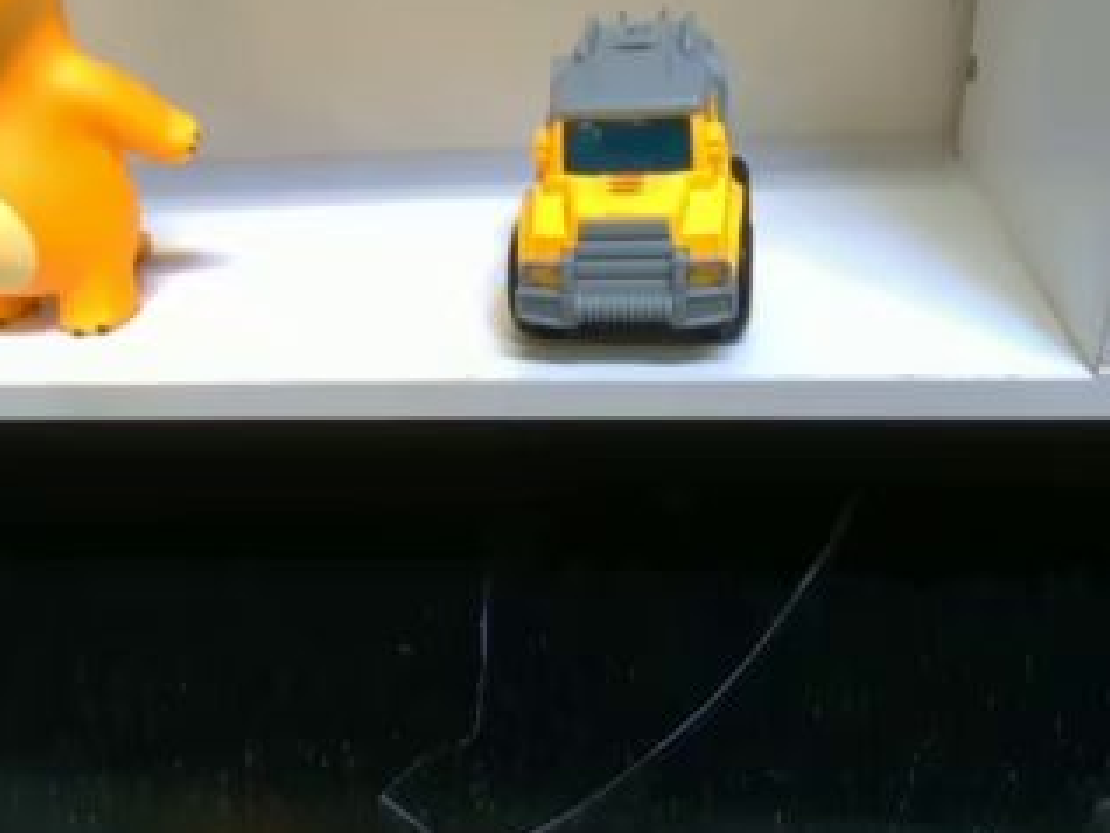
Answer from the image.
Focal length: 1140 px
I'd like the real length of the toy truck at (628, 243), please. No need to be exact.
83 millimeters

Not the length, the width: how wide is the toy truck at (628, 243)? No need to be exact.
55 millimeters

